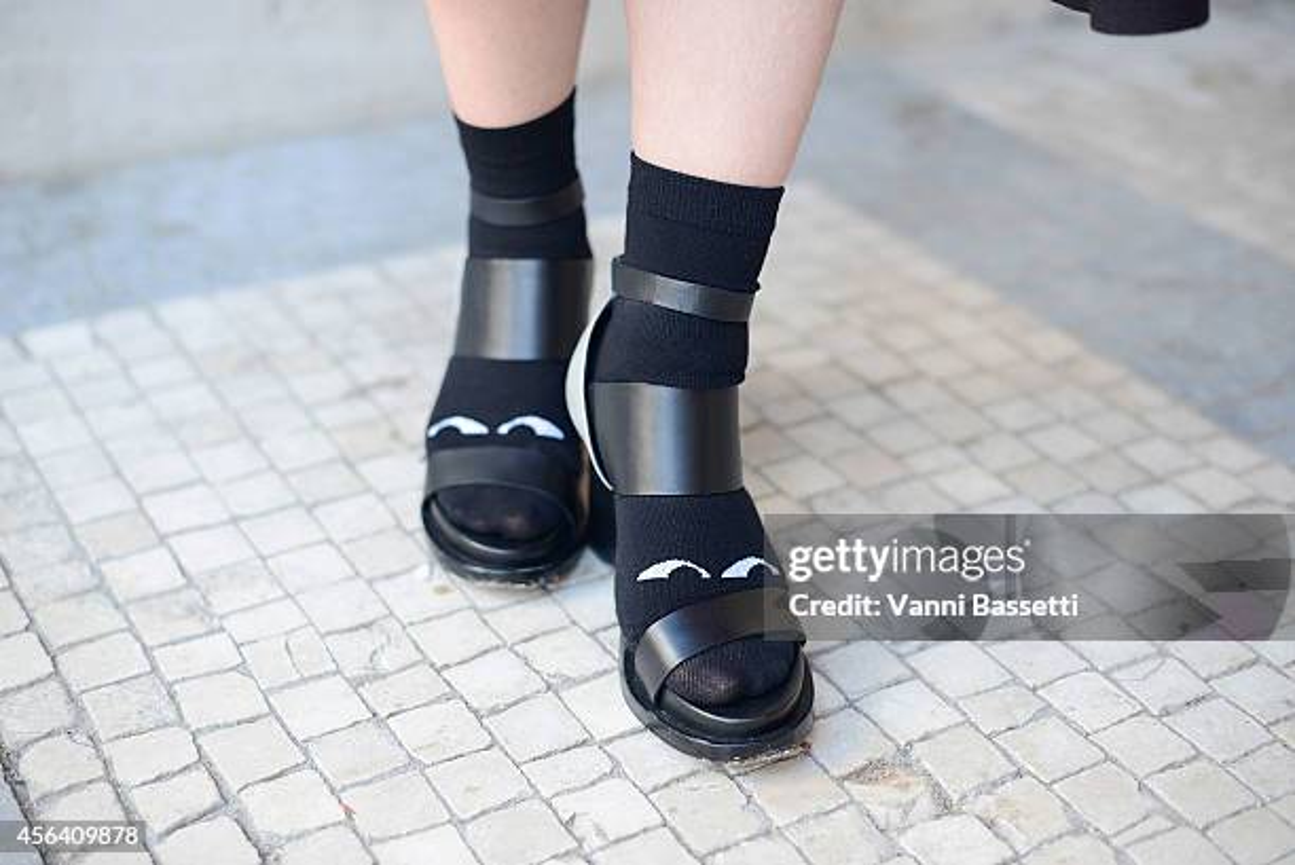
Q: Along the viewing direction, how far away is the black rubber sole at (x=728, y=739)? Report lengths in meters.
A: 1.32
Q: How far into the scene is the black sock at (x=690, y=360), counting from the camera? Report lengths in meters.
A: 1.35
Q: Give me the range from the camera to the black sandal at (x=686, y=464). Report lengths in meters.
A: 1.36
